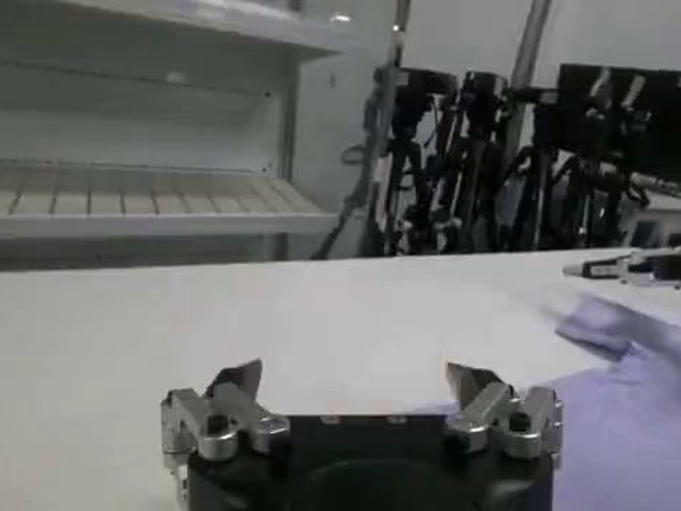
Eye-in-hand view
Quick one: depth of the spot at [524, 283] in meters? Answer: About 0.604 meters
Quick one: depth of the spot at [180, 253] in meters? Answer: About 1.201 meters
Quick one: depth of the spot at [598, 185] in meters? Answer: About 1.458 meters
